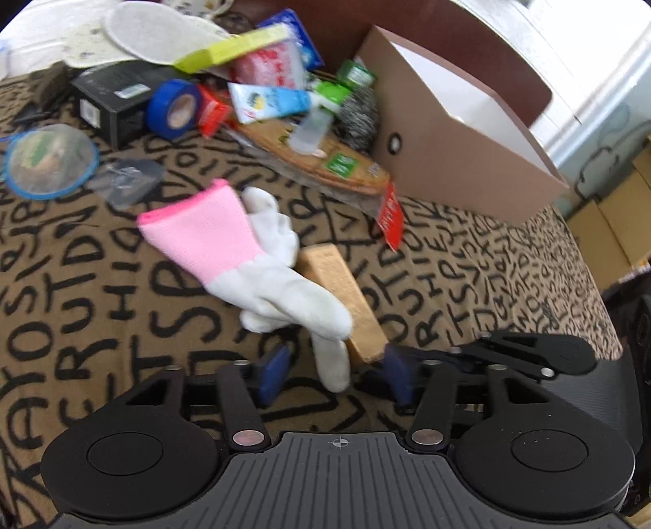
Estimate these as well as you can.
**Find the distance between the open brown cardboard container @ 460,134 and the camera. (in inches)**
It's about 10.3 in away.

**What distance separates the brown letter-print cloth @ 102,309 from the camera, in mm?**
I'd say 145 mm.

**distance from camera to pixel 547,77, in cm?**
The depth is 49.8 cm.

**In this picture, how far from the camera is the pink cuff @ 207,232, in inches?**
Roughly 6.7 in from the viewpoint.

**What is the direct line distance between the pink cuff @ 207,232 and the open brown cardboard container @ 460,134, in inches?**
Roughly 9.7 in.

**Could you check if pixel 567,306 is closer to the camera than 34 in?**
yes

